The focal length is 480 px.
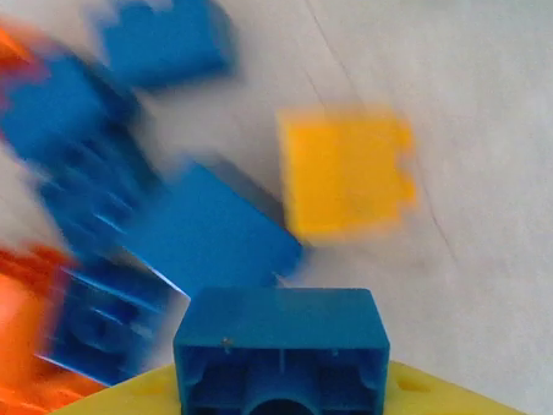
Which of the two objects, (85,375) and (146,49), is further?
(85,375)

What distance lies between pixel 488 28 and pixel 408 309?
88mm

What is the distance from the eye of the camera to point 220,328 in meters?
0.073

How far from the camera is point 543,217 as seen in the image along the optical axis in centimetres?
14.4

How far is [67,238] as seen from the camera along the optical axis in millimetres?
146

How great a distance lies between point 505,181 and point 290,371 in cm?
10.6

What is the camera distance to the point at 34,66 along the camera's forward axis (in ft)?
0.436

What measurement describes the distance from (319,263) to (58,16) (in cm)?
12.1

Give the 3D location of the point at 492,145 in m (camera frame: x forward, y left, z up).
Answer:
(0.144, -0.065, 0.019)

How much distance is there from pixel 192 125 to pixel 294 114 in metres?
0.034

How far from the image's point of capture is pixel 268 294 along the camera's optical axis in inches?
3.34

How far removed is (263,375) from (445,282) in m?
0.099

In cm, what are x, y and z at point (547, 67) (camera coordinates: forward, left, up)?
(13.9, -7.9, 4.1)

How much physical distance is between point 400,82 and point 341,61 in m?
0.019

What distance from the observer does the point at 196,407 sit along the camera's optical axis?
0.072 m

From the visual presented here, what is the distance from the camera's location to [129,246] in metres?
0.133

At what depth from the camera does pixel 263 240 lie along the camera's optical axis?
0.127 m

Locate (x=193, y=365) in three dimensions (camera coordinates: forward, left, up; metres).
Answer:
(0.072, 0.012, -0.024)

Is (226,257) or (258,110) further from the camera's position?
(258,110)

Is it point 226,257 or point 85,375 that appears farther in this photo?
point 85,375

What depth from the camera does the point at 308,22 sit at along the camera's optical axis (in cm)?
14.8
